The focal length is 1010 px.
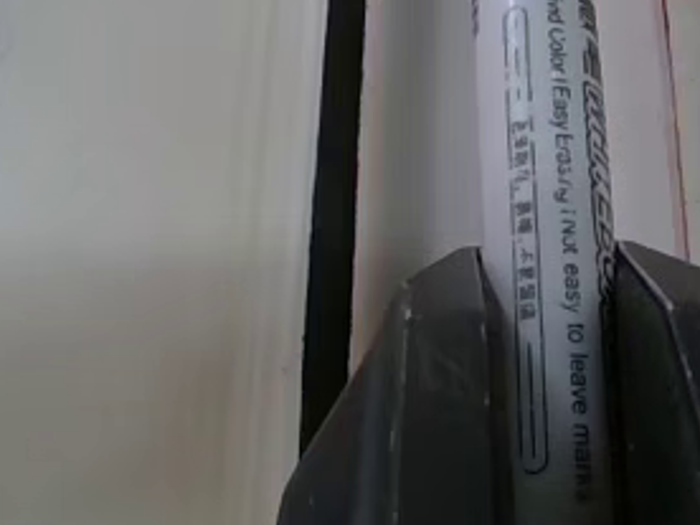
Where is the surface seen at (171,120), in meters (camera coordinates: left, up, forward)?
(0.023, 0.019, 0.132)

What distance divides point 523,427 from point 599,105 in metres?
0.035

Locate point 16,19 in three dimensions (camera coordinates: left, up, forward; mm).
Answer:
(40, 29, 123)

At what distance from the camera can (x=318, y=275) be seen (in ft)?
0.443

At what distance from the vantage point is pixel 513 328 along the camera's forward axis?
0.284 feet

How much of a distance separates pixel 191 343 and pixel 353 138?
0.040m

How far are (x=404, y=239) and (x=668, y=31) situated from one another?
47 millimetres

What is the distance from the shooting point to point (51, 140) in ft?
0.399

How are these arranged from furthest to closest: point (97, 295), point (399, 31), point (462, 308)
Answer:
1. point (399, 31)
2. point (97, 295)
3. point (462, 308)

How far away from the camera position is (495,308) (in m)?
0.087

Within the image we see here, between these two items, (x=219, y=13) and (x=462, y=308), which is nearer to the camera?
(x=462, y=308)

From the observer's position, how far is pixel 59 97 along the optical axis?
12.4 centimetres

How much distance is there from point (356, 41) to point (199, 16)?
0.024 metres

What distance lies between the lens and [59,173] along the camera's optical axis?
4.77 inches

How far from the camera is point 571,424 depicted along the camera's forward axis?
83 millimetres

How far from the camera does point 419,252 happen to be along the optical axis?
133mm

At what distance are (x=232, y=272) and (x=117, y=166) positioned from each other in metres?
0.019

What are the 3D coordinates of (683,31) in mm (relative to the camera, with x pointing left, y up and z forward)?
(-47, 32, 135)

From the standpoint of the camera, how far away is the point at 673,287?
3.16 inches

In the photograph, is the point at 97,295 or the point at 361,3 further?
the point at 361,3

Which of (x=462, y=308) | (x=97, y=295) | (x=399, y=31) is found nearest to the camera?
(x=462, y=308)

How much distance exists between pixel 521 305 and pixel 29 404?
0.183 feet
